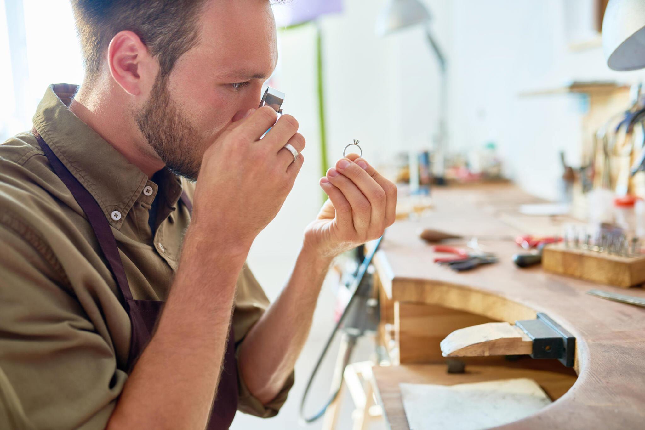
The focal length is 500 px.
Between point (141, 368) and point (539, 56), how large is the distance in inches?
107

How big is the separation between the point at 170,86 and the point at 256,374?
603mm

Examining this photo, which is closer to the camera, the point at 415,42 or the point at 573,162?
the point at 573,162

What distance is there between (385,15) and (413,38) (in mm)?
1796

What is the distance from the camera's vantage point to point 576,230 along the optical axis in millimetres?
1376

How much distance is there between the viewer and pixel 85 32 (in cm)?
88

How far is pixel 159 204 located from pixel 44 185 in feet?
0.84

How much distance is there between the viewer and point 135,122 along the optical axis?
33.8 inches

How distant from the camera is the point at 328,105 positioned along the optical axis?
482 cm

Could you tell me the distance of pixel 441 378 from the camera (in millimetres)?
952

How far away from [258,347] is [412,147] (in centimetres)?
355

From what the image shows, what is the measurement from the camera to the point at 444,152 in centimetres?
352

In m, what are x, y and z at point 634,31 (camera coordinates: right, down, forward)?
(0.49, -0.29, 0.78)

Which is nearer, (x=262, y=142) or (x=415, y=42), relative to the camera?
(x=262, y=142)

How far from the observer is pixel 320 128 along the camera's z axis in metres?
3.64

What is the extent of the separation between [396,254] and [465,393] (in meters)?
0.48

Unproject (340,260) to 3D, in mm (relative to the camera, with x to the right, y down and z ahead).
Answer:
(84, 207, 2266)

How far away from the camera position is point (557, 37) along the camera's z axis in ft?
7.97

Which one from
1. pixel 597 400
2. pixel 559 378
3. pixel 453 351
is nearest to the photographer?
pixel 597 400

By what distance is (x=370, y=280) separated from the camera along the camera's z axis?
159 cm

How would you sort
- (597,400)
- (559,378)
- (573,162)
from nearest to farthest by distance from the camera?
(597,400)
(559,378)
(573,162)

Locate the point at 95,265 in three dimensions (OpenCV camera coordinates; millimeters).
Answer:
(-321, 72, 702)
